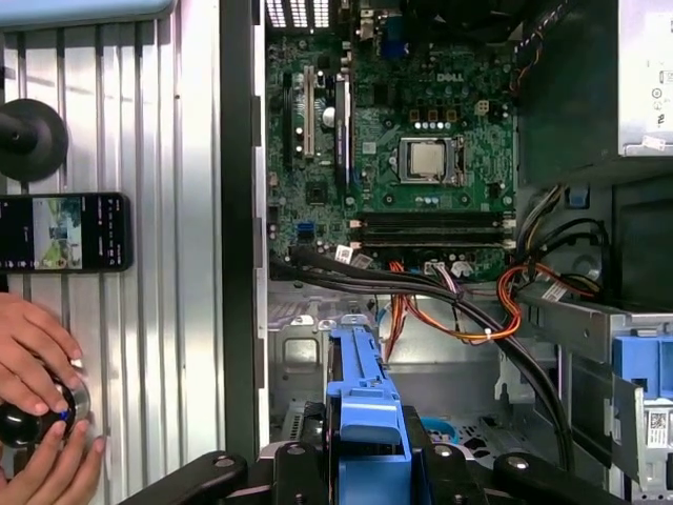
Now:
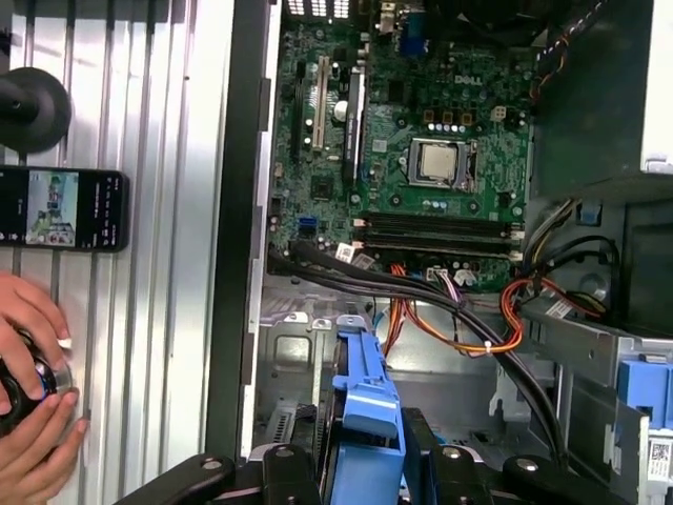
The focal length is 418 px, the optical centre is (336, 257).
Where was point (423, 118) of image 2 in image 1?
[409, 118]
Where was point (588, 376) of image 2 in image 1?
[585, 354]
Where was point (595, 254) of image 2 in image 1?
[586, 235]
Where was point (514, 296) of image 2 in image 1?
[510, 282]
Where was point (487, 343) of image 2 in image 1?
[487, 330]
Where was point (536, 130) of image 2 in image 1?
[520, 121]
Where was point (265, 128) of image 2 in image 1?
[259, 144]
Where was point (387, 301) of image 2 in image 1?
[388, 297]
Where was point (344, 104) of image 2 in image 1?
[331, 111]
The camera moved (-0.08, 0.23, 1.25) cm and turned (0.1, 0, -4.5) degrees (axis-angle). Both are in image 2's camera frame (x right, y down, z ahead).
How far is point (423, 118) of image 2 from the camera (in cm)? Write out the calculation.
Same point in image 1: (409, 118)
Lens distortion: small
Without the rotation = (409, 118) rotated by (-0.1, 0, 4.5) degrees = (420, 125)
Parallax in y = 125 - 118 = 7 px, too small to triangulate
Estimated depth ≈ 39.5 cm
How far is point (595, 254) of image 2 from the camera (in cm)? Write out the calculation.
Same point in image 1: (586, 235)
Lens distortion: small
Without the rotation = (586, 235) rotated by (-0.1, 0, 4.5) degrees = (587, 255)
Parallax in x = 587 - 595 = -8 px, too small to triangulate
Estimated depth ≈ 40.8 cm
